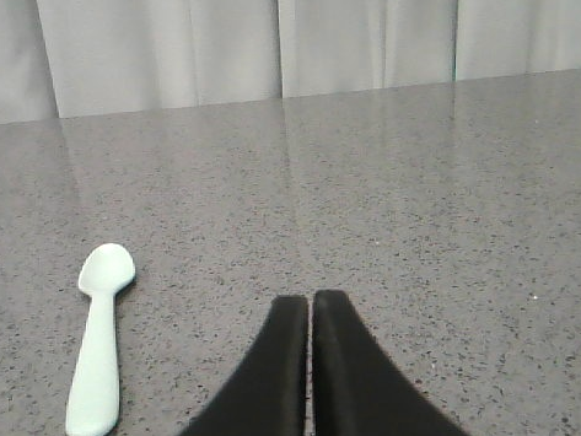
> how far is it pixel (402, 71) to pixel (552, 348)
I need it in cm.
Looks like 54.1 cm.
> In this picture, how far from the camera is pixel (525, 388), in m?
Depth: 0.274 m.
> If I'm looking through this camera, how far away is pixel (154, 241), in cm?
I'd estimate 43.0 cm.
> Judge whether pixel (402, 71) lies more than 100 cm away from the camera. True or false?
false
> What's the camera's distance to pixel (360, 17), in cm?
Roughly 75.3 cm.
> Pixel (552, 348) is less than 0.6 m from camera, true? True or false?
true
